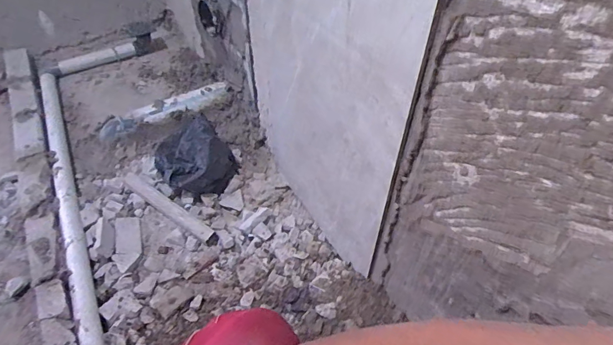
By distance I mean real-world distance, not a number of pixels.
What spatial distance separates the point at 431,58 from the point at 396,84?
7.5 centimetres

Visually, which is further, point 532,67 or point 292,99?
point 292,99

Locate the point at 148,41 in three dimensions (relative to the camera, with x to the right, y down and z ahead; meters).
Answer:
(-0.721, -0.595, 1.854)

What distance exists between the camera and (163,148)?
1.300 metres

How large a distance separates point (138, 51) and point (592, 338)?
1.926 metres

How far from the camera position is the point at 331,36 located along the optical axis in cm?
65.9

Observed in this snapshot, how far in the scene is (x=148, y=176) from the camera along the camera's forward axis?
128.2 centimetres

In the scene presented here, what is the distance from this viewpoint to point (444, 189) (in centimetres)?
58.3

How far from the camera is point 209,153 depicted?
3.841 ft

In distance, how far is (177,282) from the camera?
1.017 meters

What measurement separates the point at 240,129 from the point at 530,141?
106.3cm

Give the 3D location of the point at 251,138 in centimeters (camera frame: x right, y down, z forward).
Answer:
(-18.3, -11.3, 135.0)

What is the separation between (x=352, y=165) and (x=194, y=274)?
53.5 centimetres

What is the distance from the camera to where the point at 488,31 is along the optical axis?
423mm

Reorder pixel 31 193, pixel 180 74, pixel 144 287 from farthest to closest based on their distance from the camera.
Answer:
pixel 180 74 → pixel 31 193 → pixel 144 287

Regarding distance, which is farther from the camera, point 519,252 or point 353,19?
point 353,19

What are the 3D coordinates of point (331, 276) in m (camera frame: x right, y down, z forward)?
(0.060, 0.246, 0.963)

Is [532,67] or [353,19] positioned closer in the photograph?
[532,67]

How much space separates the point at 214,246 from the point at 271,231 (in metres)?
0.160

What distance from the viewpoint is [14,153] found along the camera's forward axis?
1561 mm

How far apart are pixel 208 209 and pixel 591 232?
0.951m

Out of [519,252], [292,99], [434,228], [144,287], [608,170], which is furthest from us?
[144,287]

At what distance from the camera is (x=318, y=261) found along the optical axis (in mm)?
1013
